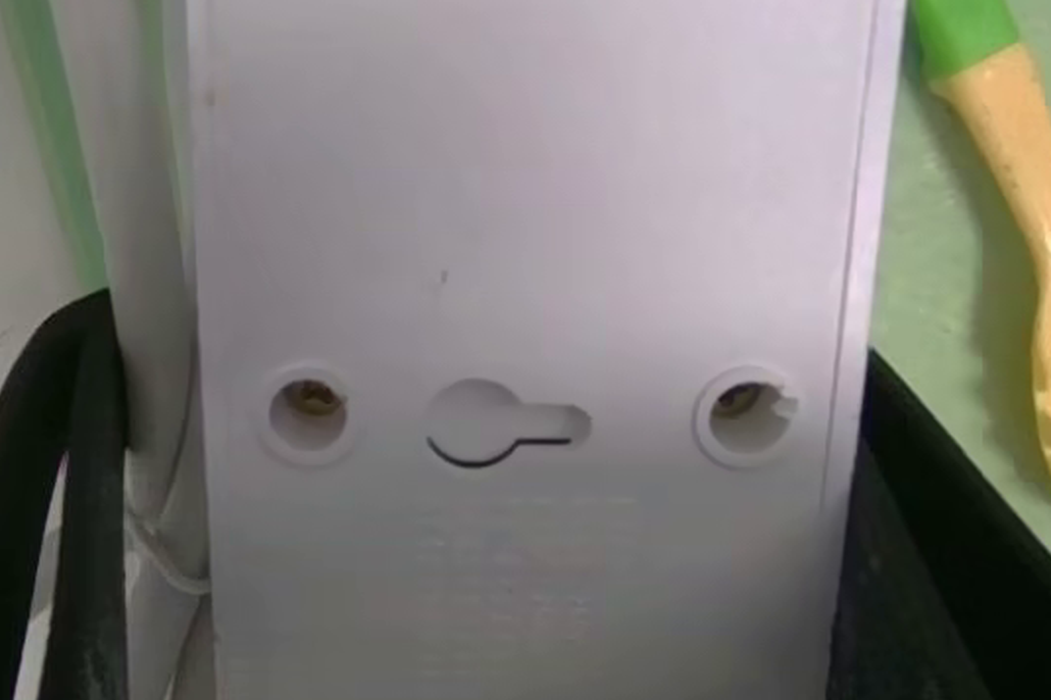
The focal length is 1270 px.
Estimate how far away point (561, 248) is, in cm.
9.9
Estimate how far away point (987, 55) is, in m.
0.21
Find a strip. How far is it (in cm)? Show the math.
Location: (522, 157)
Endpoints: (197, 356), (865, 356)
Apparent span = 865 − 197 = 668 px
Physical span ≈ 5.3 cm
Distance = focal length × physical span ÷ apparent span = 1270 × 5.3 ÷ 668 = 10.1 cm
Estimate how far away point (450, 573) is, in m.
0.10
